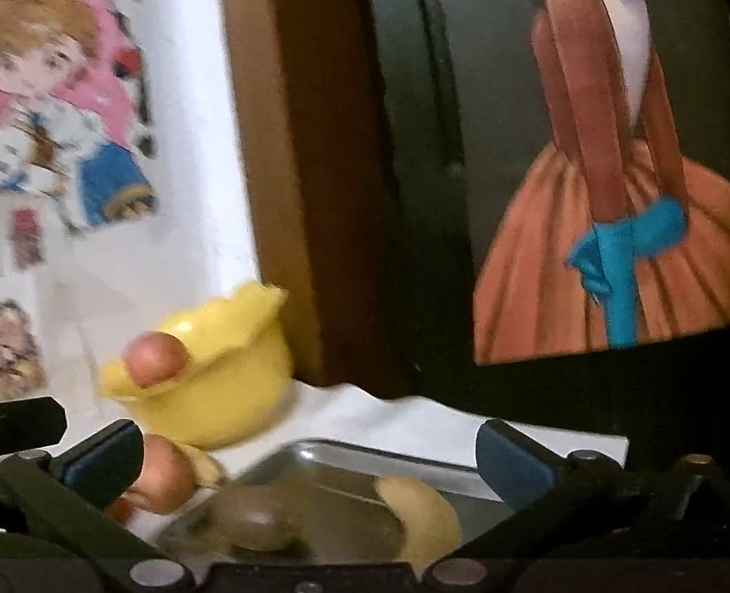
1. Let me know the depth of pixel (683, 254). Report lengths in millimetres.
Close to 795 millimetres.
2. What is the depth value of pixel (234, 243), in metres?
About 0.653 metres.
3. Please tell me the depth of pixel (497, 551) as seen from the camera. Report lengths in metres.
Roughly 0.062 metres from the viewpoint.
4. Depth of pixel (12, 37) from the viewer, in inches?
15.3 inches.
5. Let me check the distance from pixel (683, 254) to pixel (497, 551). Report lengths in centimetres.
approx 92.5 centimetres
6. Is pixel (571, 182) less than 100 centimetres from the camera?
Yes.
